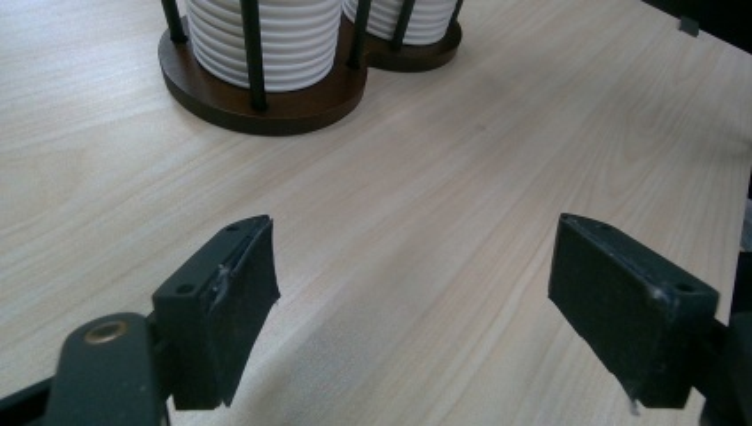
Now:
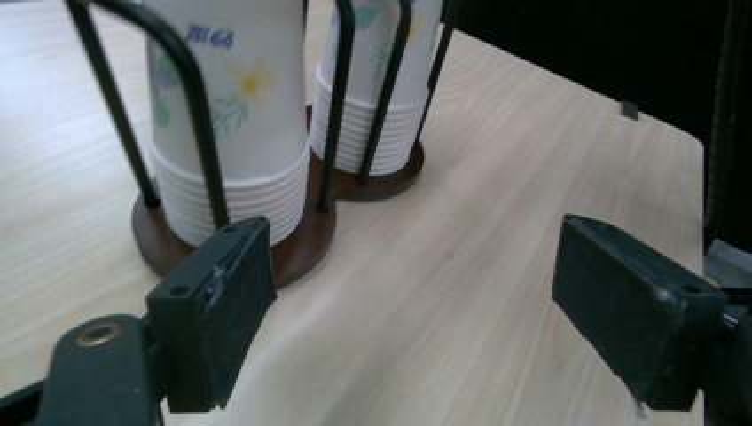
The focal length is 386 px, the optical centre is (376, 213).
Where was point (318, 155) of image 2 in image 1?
[349, 18]
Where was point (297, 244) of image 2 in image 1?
[325, 90]
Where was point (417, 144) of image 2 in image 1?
[454, 23]
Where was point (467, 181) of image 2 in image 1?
[504, 67]
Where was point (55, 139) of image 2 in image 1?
out of view
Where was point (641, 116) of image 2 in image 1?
[701, 33]
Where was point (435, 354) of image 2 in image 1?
[461, 207]
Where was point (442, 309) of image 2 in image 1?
[471, 171]
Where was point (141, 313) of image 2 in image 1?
[166, 136]
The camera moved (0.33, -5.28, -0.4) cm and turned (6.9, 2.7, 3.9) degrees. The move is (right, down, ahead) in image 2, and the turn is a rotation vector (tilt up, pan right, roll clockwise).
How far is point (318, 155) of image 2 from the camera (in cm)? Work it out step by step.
In image 1: (349, 18)
Lens distortion: small
Corrected for the turn = (349, 18) rotated by (-6.9, -2.7, -3.9) degrees = (321, 75)
Disparity in y = 75 - 155 = -80 px
Pixels from centre = 75 - 213 = -138 px
Depth = (focal length × move down - pixels from centre × move ahead) / disparity = (386 × (-5.28) - (-138) × (-0.4)) / (-80) = (-2038.08 - 55.2) / (-80) = -2093.28 / (-80) = 26.2 cm
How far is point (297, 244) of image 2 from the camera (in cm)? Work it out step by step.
In image 1: (325, 90)
Lens distortion: small
Corrected for the turn = (325, 90) rotated by (-6.9, -2.7, -3.9) degrees = (302, 143)
Disparity in y = 143 - 244 = -101 px
Pixels from centre = 143 - 213 = -70 px
Depth = (focal length × move down - pixels from centre × move ahead) / disparity = (386 × (-5.28) - (-70) × (-0.4)) / (-101) = (-2038.08 - 28) / (-101) = -2066.08 / (-101) = 20.5 cm
